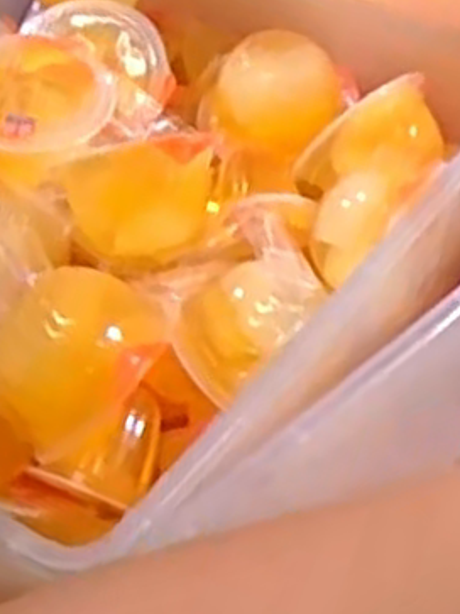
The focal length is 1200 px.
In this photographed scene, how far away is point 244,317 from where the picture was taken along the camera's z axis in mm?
420

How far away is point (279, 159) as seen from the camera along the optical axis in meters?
0.50

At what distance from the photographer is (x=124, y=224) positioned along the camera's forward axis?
1.538 ft

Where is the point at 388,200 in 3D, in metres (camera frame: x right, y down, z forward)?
(0.058, -0.039, 0.434)

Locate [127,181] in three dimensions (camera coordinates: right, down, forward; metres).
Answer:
(-0.039, -0.048, 0.460)

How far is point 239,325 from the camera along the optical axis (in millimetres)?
421

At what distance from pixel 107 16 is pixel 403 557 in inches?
13.25

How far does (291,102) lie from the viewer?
0.51 meters

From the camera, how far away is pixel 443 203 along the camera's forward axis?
441 mm

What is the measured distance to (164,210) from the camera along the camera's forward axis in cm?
46.8

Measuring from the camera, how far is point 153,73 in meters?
0.52

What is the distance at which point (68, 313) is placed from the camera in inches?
16.03

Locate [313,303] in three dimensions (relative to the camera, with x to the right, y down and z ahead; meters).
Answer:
(0.028, -0.001, 0.401)
